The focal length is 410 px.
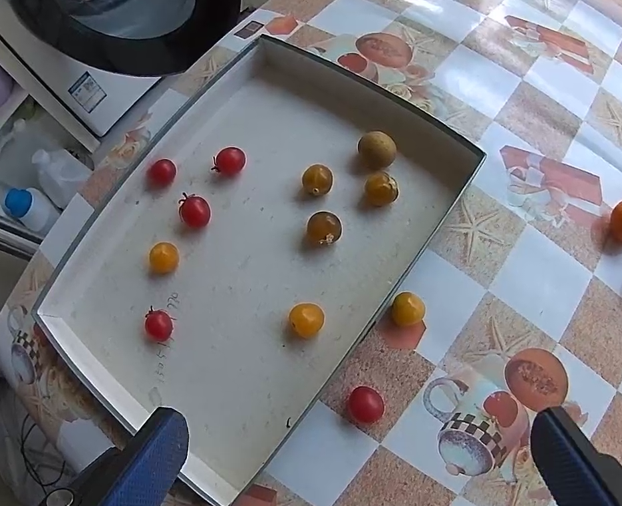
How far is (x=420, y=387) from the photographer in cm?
25.1

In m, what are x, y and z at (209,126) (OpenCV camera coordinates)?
(-0.087, -0.106, 0.326)

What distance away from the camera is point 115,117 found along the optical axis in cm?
99.0

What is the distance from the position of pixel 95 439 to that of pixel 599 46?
0.60m

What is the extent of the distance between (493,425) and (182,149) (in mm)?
317

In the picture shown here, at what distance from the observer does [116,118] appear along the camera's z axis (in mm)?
995

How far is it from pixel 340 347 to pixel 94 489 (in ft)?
0.67

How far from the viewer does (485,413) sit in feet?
0.79

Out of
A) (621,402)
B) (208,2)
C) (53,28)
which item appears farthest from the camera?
(53,28)

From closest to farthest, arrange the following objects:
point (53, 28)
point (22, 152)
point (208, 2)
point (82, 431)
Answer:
point (82, 431)
point (208, 2)
point (53, 28)
point (22, 152)

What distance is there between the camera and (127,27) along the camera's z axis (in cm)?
72.0

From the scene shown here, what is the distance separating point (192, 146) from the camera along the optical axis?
322 mm

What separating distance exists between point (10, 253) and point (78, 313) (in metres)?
0.41

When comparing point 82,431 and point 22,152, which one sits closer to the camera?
point 82,431

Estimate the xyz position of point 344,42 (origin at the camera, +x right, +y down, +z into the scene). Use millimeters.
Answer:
(26, -195, 341)

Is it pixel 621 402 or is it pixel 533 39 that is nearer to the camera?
pixel 621 402

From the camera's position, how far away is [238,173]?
1.007ft

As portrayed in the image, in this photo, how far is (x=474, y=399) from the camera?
243 mm

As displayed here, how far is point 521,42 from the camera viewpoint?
32.5cm

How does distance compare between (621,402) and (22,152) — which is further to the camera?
(22,152)

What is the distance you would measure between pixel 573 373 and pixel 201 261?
0.28m

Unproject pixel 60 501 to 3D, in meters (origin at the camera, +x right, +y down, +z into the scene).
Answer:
(-0.057, 0.051, 0.065)

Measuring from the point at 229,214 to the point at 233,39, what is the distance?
193 mm
